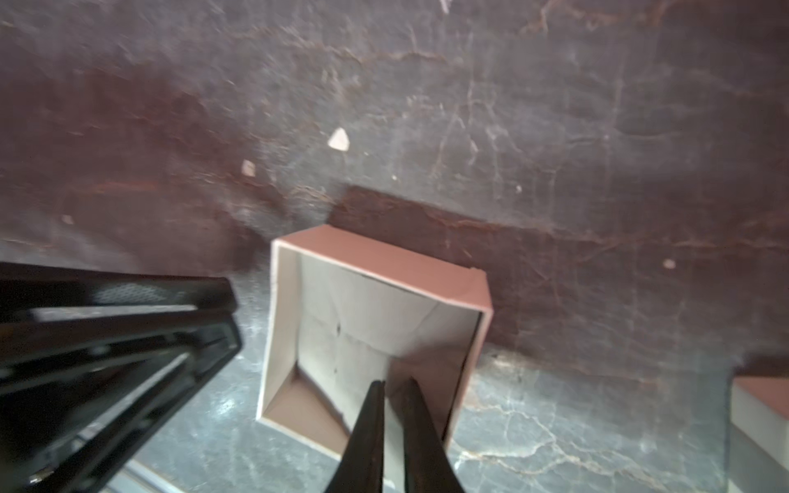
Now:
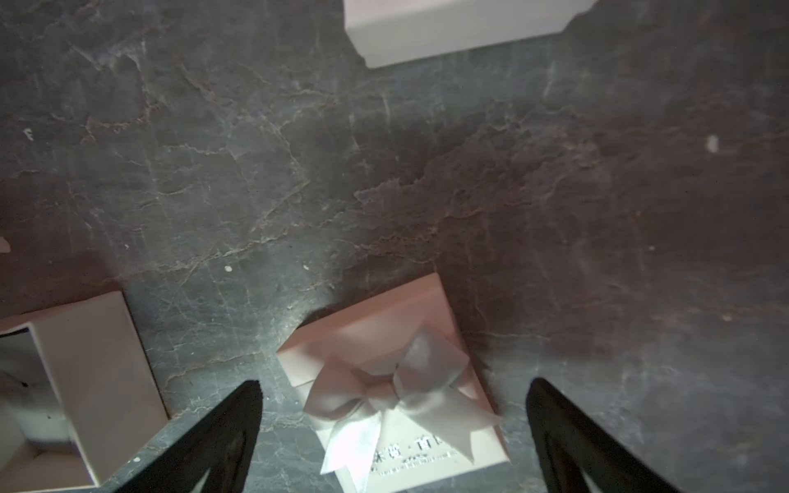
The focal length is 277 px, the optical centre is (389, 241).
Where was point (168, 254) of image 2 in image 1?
[579, 217]
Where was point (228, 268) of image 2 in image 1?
[670, 263]
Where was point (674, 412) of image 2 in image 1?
out of view
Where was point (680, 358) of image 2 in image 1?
out of view
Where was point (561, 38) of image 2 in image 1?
out of view
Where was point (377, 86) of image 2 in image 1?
out of view
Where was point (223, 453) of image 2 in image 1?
on the gripper
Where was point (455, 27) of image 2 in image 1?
out of view
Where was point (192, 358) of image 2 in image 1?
[539, 353]
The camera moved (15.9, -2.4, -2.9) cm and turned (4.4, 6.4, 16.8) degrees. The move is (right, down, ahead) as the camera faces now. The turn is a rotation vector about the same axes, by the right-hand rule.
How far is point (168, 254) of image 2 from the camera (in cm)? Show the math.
Match in image 1: (579, 217)
Lens distortion: small
Without the rotation = (579, 217) rotated by (-4.4, -6.4, -16.8) degrees = (525, 193)
Disparity in x = 525 - 168 = 357 px
Pixels from centre = 525 - 389 = 136 px
Depth = (focal length · move right - pixels from centre · move ahead) / disparity = (277 · 15.9 - 136 · (-2.9)) / 357 = (4404.3 - (-394.4)) / 357 = 4798.7 / 357 = 13.4 cm
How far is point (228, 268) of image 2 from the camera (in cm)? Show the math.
Match in image 1: (670, 263)
Lens distortion: small
Without the rotation = (670, 263) rotated by (-4.4, -6.4, -16.8) degrees = (611, 211)
Disparity in x = 611 - 228 = 383 px
Pixels from centre = 611 - 389 = 222 px
Depth = (focal length · move right - pixels from centre · move ahead) / disparity = (277 · 15.9 - 222 · (-2.9)) / 383 = (4404.3 - (-643.8)) / 383 = 5048.1 / 383 = 13.2 cm
